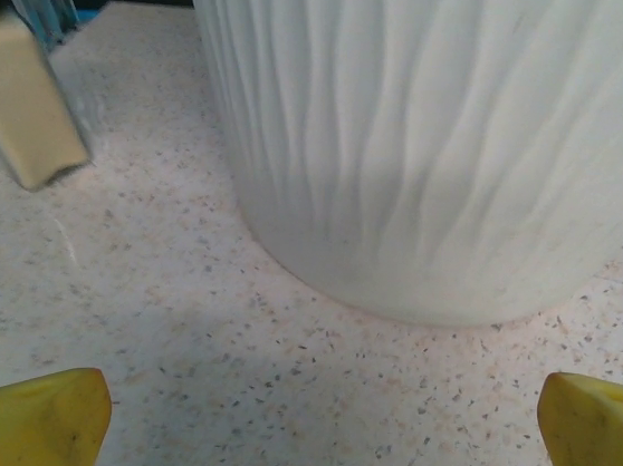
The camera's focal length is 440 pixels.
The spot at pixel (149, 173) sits 10 in from the camera.
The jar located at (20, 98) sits 8 in from the camera.
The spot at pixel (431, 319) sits 7 in from the camera.
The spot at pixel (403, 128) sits 5 in from the camera.
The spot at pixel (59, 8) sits 17 in from the camera.
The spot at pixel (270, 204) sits 7 in from the camera.
